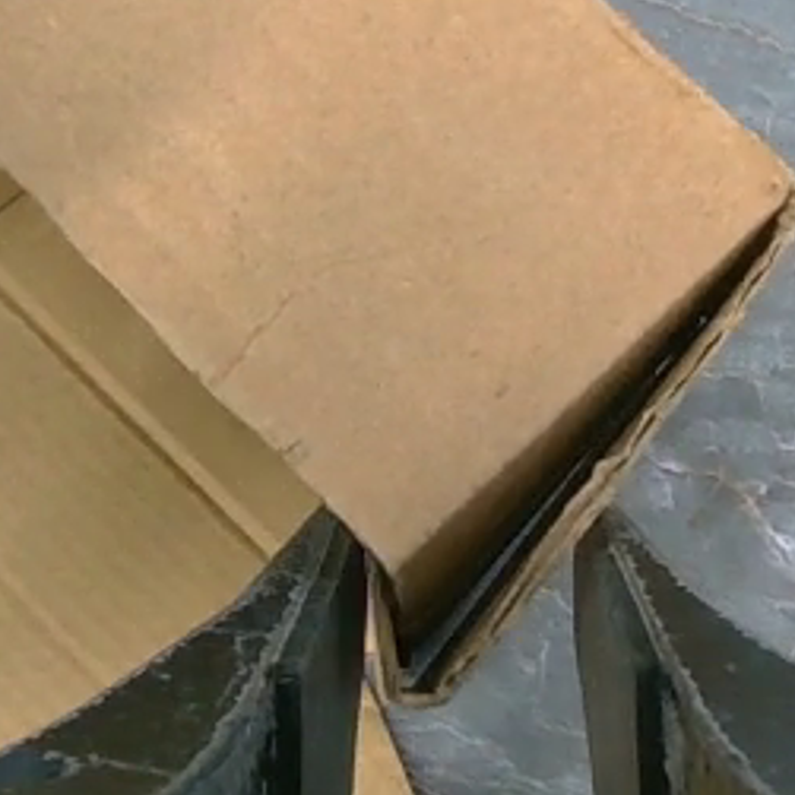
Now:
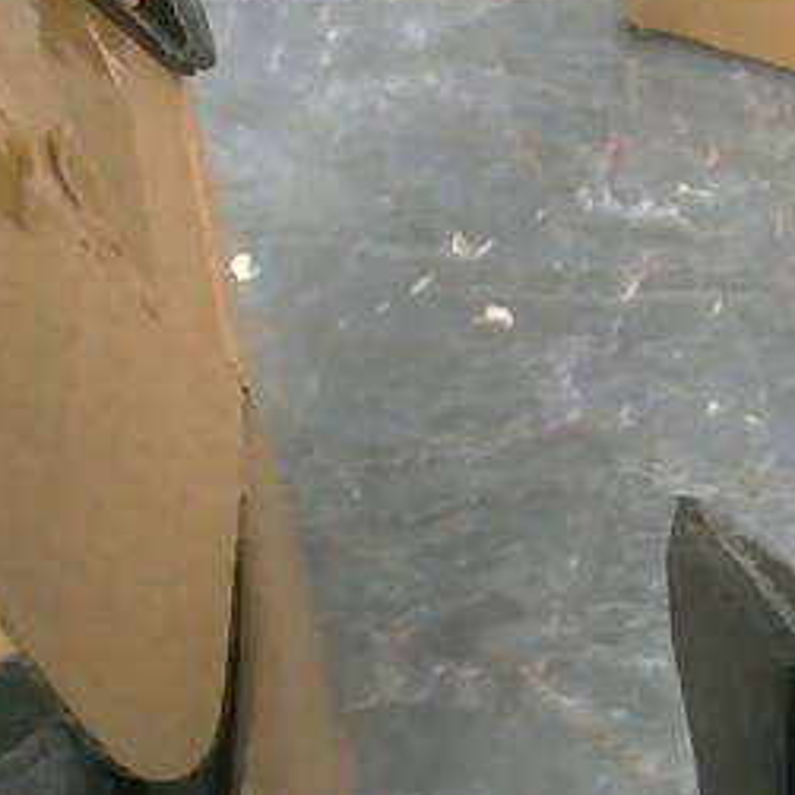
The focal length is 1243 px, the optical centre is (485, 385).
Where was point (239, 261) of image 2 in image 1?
out of view
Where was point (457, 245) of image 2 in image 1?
out of view
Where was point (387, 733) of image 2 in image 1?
hidden
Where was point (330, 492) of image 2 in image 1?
hidden
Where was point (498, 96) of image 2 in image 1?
out of view
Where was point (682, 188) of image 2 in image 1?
out of view
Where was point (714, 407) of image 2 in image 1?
out of view
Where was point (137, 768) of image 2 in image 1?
on the gripper
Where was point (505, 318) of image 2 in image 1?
out of view
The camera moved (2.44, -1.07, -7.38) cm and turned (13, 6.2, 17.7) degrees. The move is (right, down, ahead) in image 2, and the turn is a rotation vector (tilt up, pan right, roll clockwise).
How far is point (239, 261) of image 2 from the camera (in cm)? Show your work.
Same point in image 1: out of view, so can't triangulate
Estimated depth ≈ 34.6 cm
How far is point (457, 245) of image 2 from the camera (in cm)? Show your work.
Same point in image 1: out of view, so can't triangulate
Estimated depth ≈ 35.6 cm
